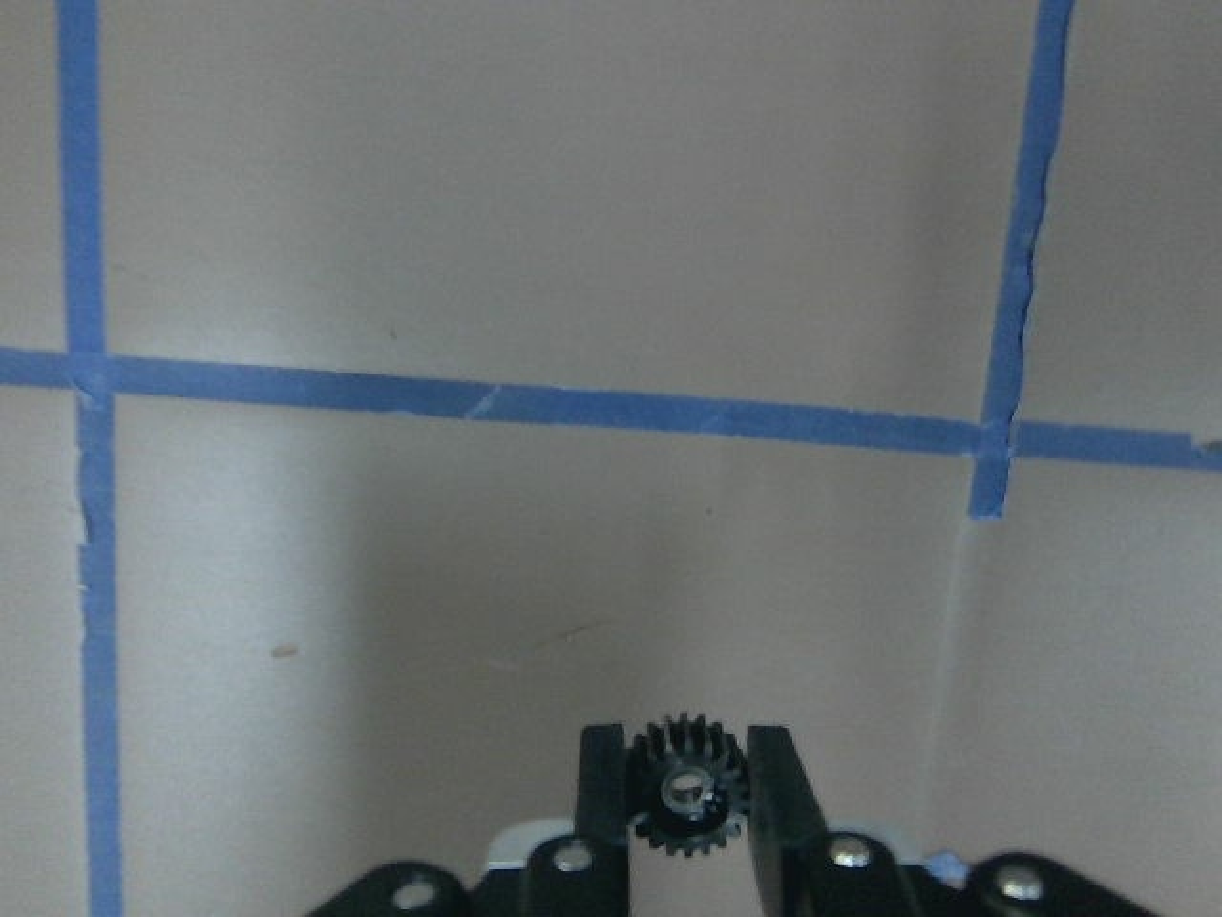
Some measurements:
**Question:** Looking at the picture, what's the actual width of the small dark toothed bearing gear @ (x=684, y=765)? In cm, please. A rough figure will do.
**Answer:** 2

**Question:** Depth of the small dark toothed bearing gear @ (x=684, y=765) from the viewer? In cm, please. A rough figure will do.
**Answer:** 14

